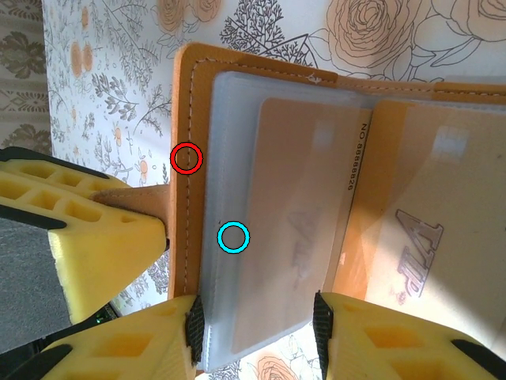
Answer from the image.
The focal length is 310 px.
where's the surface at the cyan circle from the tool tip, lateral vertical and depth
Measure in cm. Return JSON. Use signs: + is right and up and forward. {"right_cm": -0.7, "up_cm": 2.2, "forward_cm": 0.5}
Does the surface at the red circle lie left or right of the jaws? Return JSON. {"answer": "left"}
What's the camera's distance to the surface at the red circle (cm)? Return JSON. {"answer_cm": 7.7}
